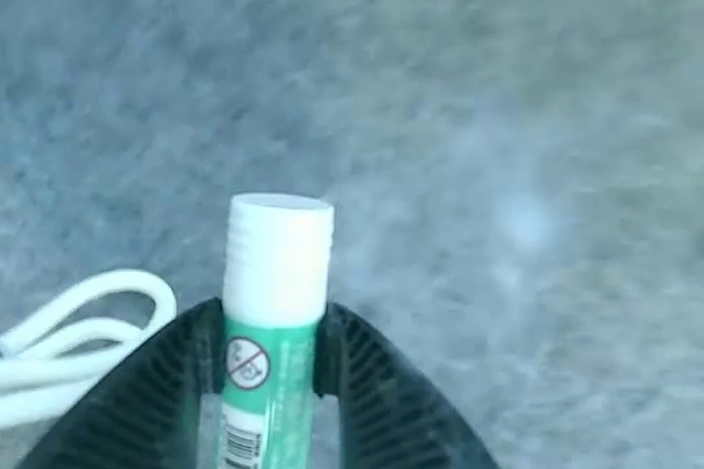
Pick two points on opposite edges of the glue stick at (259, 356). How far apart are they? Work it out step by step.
Real size ≈ 1.8 cm
Opposite edges: (226, 354), (312, 361)
Size in the image = sqrt((312 - 226)^2 + (361 - 354)^2) = 86 px
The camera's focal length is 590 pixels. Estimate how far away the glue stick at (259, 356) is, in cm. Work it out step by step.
Distance from the camera = focal length * real size / size in the image = 590 * 1.8 / 86 = 12.3 cm
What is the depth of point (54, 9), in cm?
18.2
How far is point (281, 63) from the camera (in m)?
0.18
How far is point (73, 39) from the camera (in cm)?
18.2
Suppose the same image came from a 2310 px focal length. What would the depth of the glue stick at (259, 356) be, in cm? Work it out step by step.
Distance from the camera = focal length * real size / size in the image = 2310 * 1.8 / 86 = 48.3 cm
